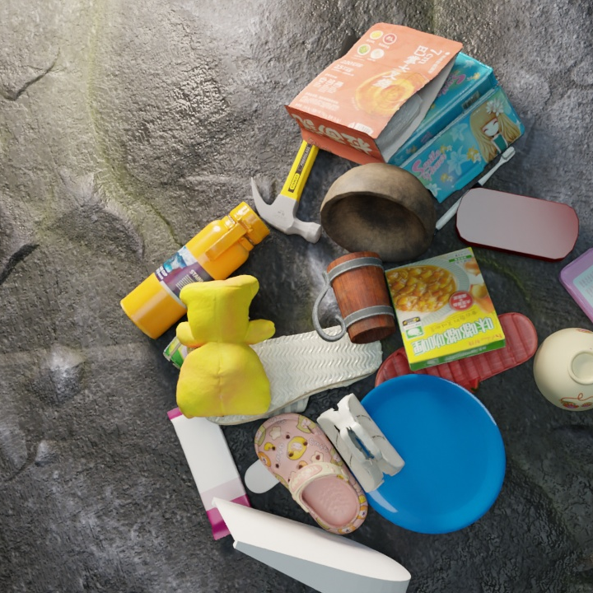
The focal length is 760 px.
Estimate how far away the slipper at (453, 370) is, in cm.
106.4
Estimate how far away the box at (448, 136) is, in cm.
110.4
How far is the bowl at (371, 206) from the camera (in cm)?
105.9
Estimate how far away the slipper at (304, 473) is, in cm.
103.7
